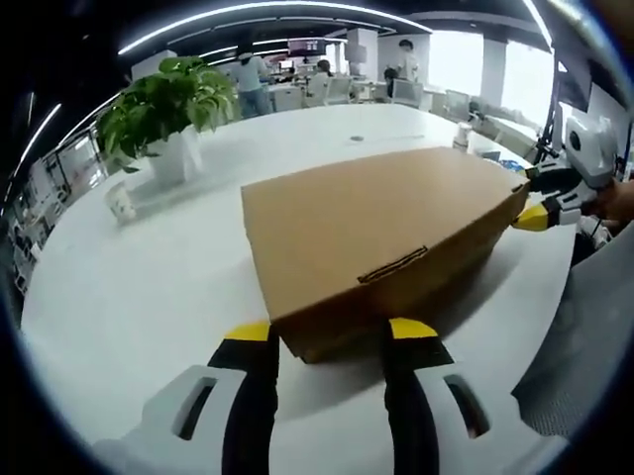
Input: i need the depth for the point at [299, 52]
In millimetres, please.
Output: Estimated at 2405 mm.
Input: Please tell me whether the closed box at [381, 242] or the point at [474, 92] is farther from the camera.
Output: The more distant is the point at [474, 92].
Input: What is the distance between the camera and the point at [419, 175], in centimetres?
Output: 16.6 cm from the camera.
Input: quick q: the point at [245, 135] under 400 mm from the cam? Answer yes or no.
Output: No.
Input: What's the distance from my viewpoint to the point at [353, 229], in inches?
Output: It's roughly 4.5 in from the lens.
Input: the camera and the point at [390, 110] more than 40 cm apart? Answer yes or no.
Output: Yes.
